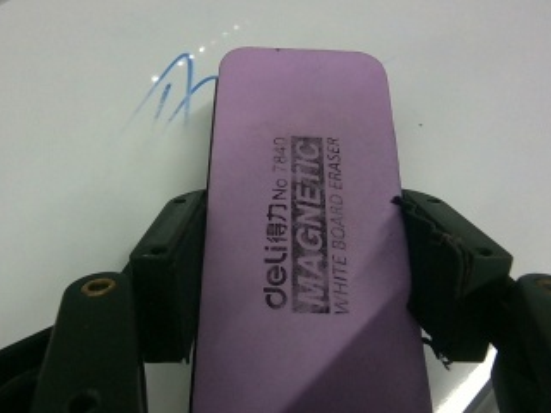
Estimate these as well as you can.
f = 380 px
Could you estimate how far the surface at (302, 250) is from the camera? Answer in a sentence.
It's 0.084 meters away.
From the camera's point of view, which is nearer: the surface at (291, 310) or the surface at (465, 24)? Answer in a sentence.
That would be the surface at (291, 310).
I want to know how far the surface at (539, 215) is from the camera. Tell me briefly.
0.127 meters from the camera.
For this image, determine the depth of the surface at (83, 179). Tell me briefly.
About 0.130 meters.
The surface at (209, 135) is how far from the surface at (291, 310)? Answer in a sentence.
I get 0.080 meters.
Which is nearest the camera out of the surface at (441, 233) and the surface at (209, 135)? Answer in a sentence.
Pretty sure it's the surface at (441, 233).
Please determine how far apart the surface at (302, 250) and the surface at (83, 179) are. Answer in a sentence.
The distance is about 0.089 meters.
